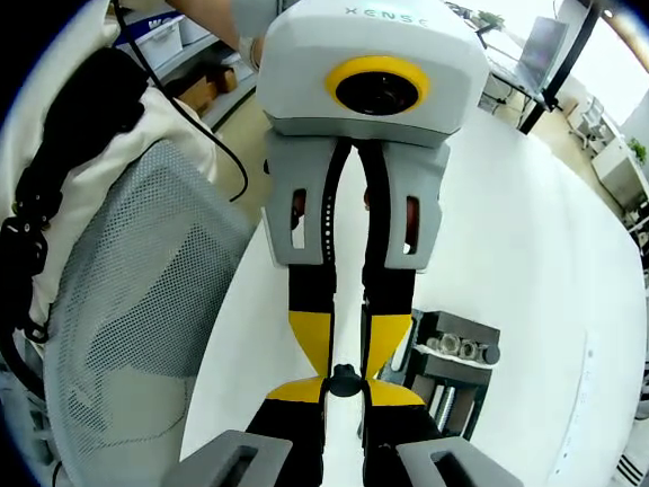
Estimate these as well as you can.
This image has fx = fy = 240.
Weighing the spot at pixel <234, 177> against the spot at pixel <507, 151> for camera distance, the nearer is the spot at pixel <507, 151>.
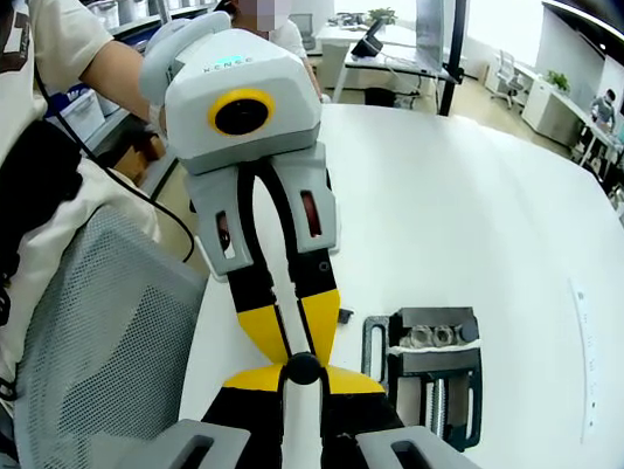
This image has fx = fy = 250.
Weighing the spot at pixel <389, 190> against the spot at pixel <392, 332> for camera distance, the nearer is the spot at pixel <392, 332>.
